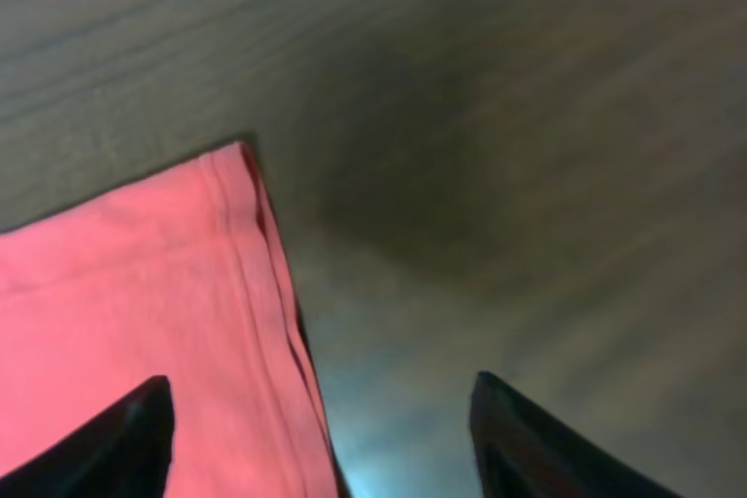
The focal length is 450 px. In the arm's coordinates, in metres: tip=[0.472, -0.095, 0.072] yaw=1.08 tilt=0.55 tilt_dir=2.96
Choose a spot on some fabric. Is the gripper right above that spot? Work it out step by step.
Fabric: at (130, 291)
Spot straight below the gripper: (357, 356)
Error right in the image ≈ -0.098 m
Error up in the image ≈ 0.025 m
Image right, in the arm's axes = (cos(yaw), sin(yaw)) = (cos(1.08), sin(1.08)) = (0.471, 0.882)
Image up, in the arm's axes = (-sin(yaw), cos(yaw)) = (-0.882, 0.471)
Move = error right × image right + error up × image up = -0.098 × (0.471, 0.882) + 0.025 × (-0.882, 0.471) = (-0.068, -0.075) m
New position = tip + move = (0.472, -0.095) + (-0.068, -0.075) = (0.404, -0.170) m
Length of the move = √((-0.068)² + (-0.075)²) = 0.101 m
Lined up (within 0.02 m)? 0.101 ≥ 0.02, so no
